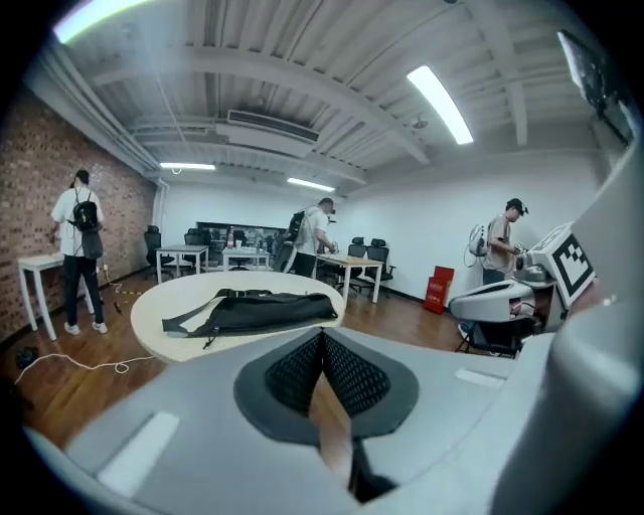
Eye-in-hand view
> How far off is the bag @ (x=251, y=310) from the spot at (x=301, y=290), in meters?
0.403
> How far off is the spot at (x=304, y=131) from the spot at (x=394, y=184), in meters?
2.302
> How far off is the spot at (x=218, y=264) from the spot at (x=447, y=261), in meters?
5.726
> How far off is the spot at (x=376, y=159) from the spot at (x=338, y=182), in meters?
1.796
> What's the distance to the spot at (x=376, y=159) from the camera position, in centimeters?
304.6
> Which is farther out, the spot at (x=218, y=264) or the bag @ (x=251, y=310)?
spot at (x=218, y=264)
